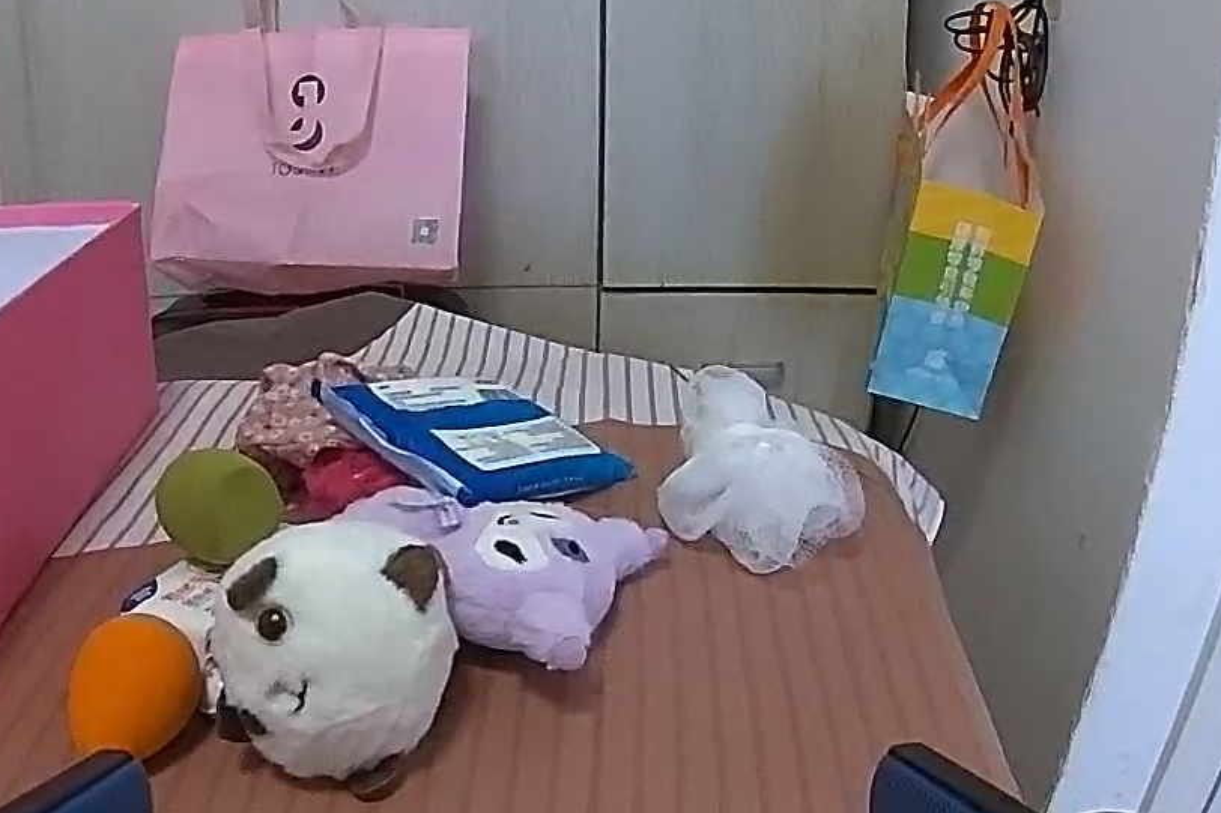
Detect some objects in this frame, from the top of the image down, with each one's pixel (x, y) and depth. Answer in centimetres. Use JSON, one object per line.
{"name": "colorful paper bag", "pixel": [957, 266], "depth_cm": 81.3}
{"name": "blue plastic package", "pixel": [469, 441], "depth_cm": 43.8}
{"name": "white plastic bag", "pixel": [772, 495], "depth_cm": 42.6}
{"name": "purple plush toy", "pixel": [536, 580], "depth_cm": 35.9}
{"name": "white panda plush toy", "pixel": [334, 643], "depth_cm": 29.4}

